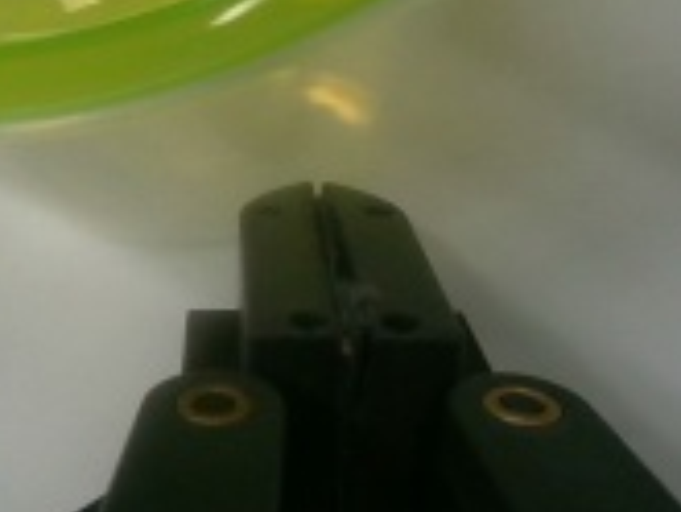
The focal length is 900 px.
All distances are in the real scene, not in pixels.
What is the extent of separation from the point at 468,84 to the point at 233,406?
76 millimetres

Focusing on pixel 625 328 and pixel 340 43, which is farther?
pixel 340 43

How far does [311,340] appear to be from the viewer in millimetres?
78

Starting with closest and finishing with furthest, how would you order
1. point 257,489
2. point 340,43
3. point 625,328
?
point 257,489, point 625,328, point 340,43

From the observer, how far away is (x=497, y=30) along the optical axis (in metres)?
0.136

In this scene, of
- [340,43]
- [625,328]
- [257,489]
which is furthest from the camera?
[340,43]

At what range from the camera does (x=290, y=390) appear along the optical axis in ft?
0.257

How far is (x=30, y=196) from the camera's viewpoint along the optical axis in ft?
0.441

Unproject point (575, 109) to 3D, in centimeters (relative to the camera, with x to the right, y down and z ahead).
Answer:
(3.2, -2.1, 12.9)

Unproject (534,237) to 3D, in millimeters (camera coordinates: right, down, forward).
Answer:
(25, -3, 123)

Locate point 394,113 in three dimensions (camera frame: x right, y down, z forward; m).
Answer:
(0.007, -0.021, 0.133)

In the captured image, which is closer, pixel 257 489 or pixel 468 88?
pixel 257 489

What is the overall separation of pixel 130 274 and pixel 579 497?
0.262 feet

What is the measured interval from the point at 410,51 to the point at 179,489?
0.091m

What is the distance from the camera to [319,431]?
0.079 meters

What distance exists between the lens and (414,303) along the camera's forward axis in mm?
83

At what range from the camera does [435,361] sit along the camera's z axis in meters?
0.078

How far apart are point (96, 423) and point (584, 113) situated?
0.079 metres

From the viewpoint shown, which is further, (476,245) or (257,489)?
(476,245)

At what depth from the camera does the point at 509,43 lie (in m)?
0.135

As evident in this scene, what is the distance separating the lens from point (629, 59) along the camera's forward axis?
132mm

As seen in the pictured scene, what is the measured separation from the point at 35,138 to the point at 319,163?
0.153 feet

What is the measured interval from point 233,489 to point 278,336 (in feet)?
0.060
